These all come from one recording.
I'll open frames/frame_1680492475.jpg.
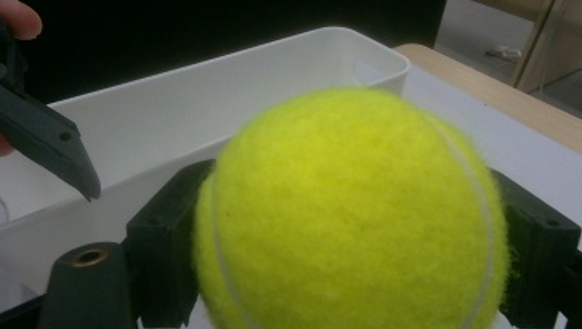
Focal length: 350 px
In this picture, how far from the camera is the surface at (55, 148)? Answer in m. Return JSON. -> {"value_m": 0.108}
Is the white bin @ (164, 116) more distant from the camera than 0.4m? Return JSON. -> {"value": false}
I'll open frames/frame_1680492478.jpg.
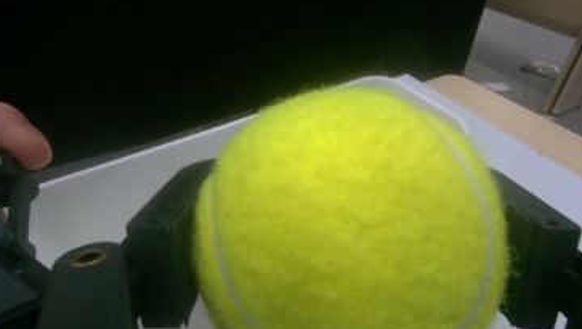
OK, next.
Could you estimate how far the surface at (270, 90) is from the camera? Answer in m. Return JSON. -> {"value_m": 1.263}
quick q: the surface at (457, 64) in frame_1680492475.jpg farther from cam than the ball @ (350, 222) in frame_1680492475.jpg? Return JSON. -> {"value": true}
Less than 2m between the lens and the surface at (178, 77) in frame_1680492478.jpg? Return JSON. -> {"value": true}
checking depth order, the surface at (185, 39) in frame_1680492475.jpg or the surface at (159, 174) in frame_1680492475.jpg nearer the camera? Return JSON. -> {"value": "surface at (159, 174) in frame_1680492475.jpg"}
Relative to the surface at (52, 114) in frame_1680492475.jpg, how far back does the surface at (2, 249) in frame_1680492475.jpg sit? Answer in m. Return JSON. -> {"value_m": 0.048}
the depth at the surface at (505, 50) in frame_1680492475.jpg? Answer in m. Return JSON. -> {"value_m": 1.952}
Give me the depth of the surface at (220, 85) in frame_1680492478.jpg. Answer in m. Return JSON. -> {"value_m": 1.154}
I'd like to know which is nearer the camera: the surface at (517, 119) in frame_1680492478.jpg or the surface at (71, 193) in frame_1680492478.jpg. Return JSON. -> {"value": "surface at (71, 193) in frame_1680492478.jpg"}
